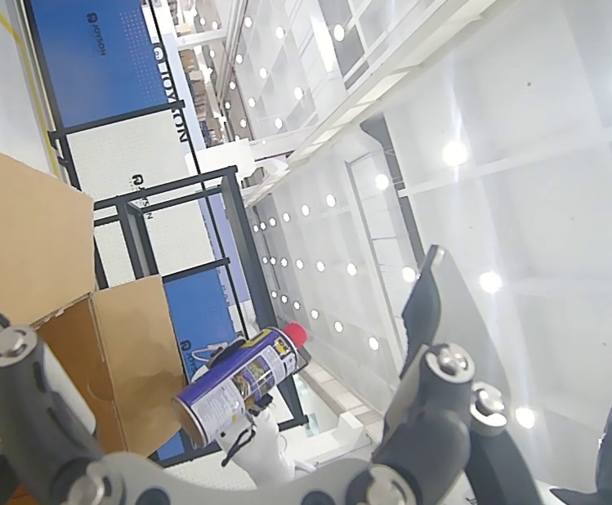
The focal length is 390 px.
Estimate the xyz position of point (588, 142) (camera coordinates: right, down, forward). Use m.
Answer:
(2.715, -1.061, 4.086)

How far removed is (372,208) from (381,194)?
11.86 inches

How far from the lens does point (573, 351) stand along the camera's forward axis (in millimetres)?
4639

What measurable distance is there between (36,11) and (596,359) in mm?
6215

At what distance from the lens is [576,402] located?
15.363 feet

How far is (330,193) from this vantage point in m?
6.868

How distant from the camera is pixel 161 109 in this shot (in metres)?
2.962

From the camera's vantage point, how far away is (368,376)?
6850mm

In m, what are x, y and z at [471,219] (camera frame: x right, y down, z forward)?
(2.017, -0.414, 5.180)

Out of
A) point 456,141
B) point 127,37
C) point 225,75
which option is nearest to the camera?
point 127,37

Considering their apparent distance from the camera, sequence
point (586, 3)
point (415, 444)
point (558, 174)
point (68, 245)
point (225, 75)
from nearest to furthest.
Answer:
point (415, 444) → point (68, 245) → point (586, 3) → point (558, 174) → point (225, 75)

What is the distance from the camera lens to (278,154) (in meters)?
6.564

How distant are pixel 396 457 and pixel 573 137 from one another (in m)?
5.015

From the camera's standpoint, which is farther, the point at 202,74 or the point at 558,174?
the point at 202,74

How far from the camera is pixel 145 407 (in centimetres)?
50.2

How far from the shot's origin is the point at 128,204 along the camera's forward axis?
43.94 inches

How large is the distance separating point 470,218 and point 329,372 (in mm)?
3732

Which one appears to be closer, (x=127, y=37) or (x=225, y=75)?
(x=127, y=37)

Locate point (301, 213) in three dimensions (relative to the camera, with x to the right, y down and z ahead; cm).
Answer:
(-9.3, -70.6, 720.6)

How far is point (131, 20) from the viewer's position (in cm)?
287.9

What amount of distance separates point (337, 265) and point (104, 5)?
5257 mm

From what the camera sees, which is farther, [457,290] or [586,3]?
[586,3]

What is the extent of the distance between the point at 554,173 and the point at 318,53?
339.7cm
